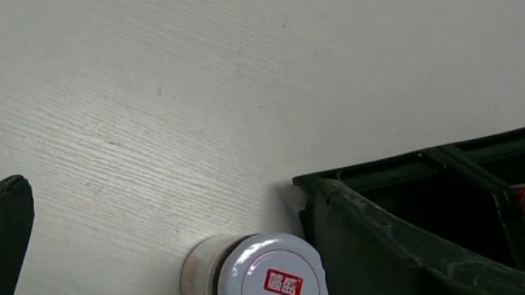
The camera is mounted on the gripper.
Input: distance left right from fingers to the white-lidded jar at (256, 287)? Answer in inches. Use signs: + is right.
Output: +1.5
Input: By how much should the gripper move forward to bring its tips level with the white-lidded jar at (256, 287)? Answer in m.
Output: 0.021
